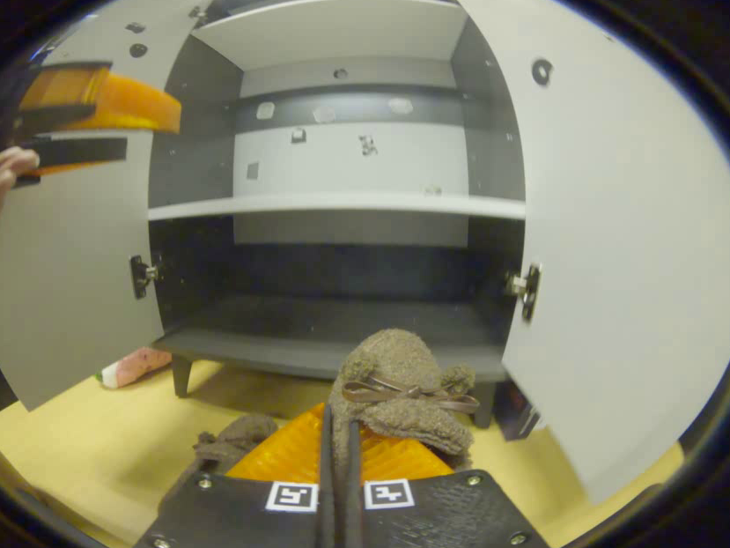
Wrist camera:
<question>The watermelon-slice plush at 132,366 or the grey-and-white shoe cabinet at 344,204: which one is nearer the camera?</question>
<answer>The grey-and-white shoe cabinet.</answer>
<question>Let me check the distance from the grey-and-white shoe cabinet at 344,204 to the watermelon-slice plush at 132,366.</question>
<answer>17 inches.</answer>
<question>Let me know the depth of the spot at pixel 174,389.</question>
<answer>13 inches.</answer>
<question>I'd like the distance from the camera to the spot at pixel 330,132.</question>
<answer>20 inches.</answer>
